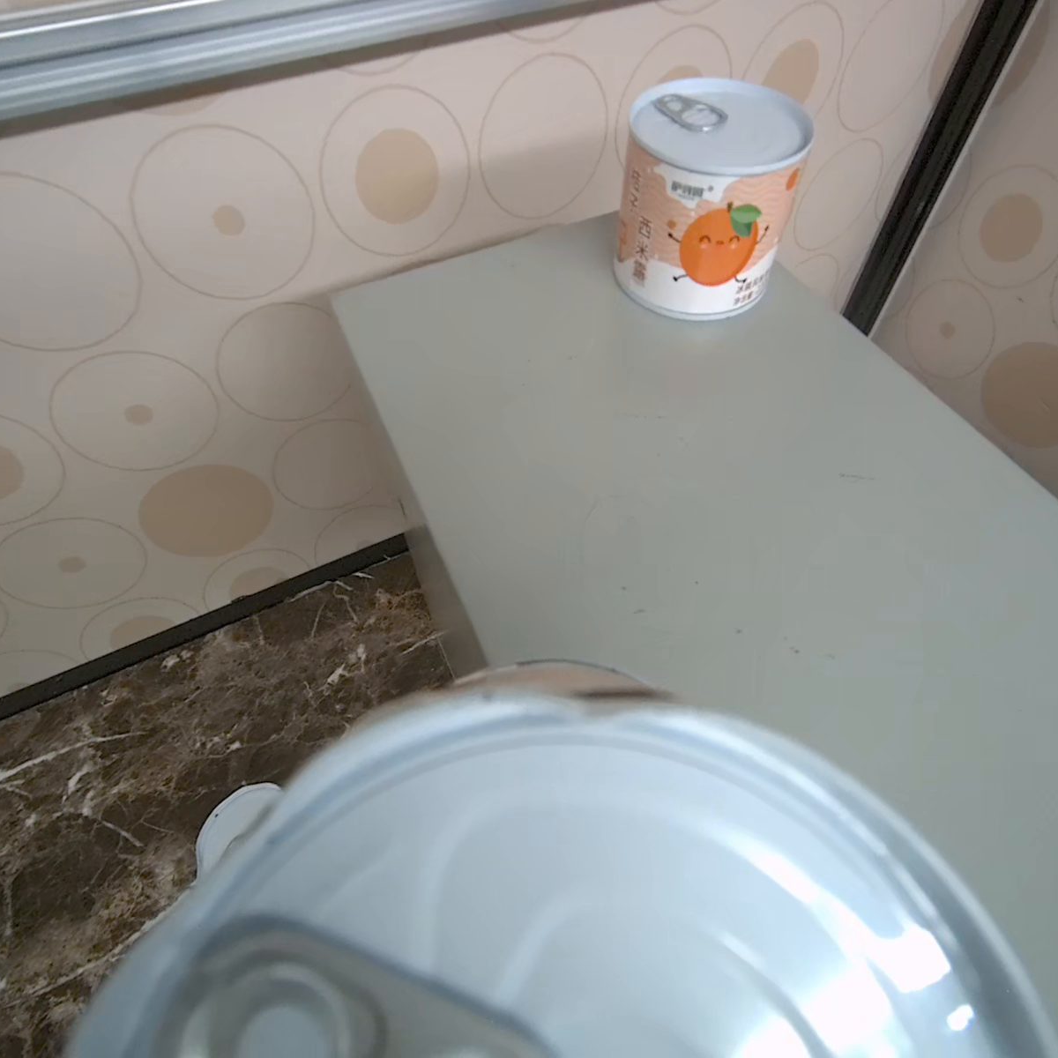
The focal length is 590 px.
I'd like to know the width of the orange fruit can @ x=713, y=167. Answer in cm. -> 6.9 cm
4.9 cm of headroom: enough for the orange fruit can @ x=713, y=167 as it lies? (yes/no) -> No
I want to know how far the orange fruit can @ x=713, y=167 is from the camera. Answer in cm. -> 22.2 cm
